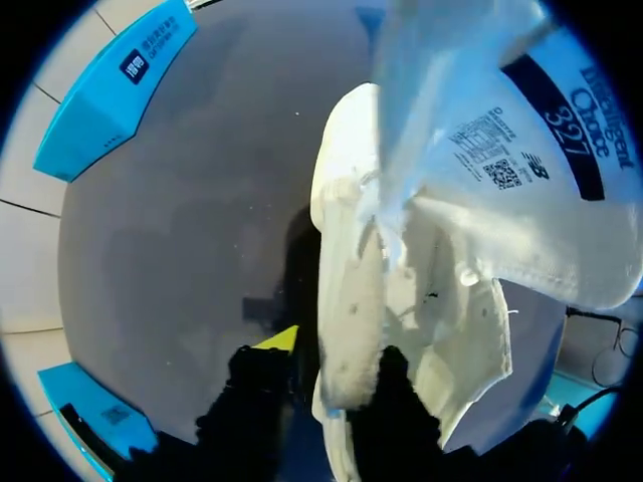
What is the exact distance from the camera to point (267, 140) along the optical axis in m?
0.17

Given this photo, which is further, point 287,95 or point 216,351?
point 287,95

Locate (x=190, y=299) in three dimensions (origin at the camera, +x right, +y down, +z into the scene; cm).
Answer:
(-11.7, 4.9, 16.3)

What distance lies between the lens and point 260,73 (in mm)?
187

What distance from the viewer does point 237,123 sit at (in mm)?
179

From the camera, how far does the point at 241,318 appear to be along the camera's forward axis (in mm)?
160

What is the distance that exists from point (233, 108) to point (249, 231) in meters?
0.14

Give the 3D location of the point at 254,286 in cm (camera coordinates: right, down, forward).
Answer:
(-5.2, 3.3, 16.3)

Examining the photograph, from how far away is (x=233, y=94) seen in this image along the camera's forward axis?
0.18 m

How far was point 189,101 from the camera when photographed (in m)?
0.19

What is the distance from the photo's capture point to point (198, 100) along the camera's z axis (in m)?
0.19

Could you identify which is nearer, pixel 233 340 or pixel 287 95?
pixel 233 340

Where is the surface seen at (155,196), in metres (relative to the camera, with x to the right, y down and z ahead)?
(-0.178, -0.054, 0.175)

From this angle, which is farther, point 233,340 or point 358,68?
point 358,68

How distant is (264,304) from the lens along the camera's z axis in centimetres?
16.1

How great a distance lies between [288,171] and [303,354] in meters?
0.15

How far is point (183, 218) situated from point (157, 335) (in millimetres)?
128

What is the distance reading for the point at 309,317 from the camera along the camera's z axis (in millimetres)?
159

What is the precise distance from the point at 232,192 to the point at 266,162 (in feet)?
0.13

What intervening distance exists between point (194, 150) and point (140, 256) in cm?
12.9
